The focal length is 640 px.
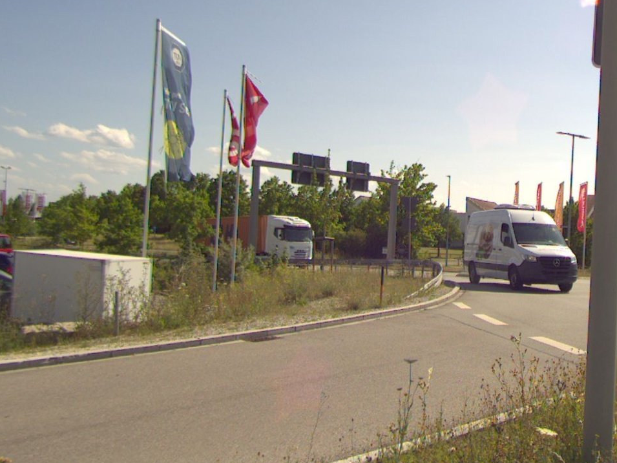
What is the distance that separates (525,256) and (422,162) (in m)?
49.1

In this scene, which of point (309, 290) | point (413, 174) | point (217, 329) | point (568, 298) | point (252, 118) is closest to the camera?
point (217, 329)

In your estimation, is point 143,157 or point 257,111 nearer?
point 143,157

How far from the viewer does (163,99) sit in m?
18.6

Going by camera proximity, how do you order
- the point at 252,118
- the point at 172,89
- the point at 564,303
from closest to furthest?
the point at 564,303 < the point at 172,89 < the point at 252,118

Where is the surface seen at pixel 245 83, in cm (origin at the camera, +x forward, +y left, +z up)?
(2227, 205, 481)

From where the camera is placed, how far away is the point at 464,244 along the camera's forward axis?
23509 mm

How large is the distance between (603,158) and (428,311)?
8.95 m

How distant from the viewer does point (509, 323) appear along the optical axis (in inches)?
404

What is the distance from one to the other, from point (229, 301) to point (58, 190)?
4839 cm

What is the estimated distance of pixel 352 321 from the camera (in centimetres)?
1057

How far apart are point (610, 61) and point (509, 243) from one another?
17.2m

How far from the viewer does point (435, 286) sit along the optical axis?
57.2 feet

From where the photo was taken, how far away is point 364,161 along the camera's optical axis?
4838 centimetres

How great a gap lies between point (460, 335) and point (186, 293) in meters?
5.84

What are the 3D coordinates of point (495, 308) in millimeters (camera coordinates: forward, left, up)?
(12278, -3700, -1488)

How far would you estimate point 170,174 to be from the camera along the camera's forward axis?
18.8m

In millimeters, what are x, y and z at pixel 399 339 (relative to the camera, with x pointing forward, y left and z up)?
(8785, -1270, -1451)

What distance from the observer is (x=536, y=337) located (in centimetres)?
868

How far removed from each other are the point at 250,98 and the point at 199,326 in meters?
13.9

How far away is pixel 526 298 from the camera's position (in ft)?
47.9

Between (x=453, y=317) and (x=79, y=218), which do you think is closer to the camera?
(x=453, y=317)

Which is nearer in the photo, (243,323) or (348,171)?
(243,323)
